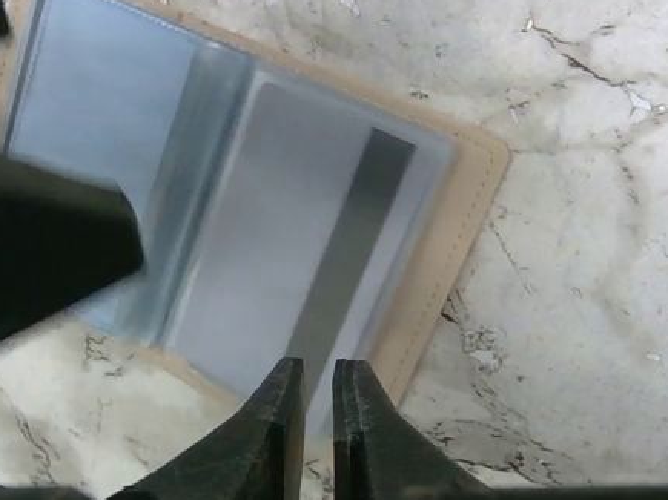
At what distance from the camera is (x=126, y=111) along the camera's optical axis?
0.652 feet

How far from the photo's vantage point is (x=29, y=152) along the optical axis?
20.9 centimetres

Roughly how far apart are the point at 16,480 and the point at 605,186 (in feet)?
0.751

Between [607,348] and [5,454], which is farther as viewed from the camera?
[5,454]

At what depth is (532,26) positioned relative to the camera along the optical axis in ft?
0.543

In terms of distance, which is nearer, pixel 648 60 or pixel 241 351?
pixel 648 60

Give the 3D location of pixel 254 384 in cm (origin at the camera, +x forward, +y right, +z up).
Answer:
(19.7, -2.4, -4.0)

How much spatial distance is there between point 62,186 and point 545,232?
12.5 cm

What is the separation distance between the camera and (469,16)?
0.170 meters

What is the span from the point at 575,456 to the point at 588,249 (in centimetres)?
5.6

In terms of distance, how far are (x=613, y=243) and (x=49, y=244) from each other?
0.134m

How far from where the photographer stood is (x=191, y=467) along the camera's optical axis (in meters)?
0.085

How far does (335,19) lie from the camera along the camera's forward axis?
0.182 m

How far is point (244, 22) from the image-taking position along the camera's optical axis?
0.627 ft

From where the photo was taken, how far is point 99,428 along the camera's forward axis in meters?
0.229

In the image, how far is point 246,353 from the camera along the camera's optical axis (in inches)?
7.71

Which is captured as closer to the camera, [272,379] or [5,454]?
[272,379]

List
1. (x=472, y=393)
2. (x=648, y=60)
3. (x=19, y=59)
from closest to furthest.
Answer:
(x=648, y=60)
(x=472, y=393)
(x=19, y=59)

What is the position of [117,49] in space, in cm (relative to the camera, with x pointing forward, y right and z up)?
(19.9, -6.3, 5.8)

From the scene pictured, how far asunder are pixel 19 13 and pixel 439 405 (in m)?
0.178

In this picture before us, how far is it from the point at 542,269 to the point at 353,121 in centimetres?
6.4

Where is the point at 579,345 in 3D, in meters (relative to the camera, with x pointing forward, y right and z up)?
(0.171, 0.064, -0.025)

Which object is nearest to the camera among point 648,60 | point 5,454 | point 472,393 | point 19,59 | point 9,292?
point 9,292
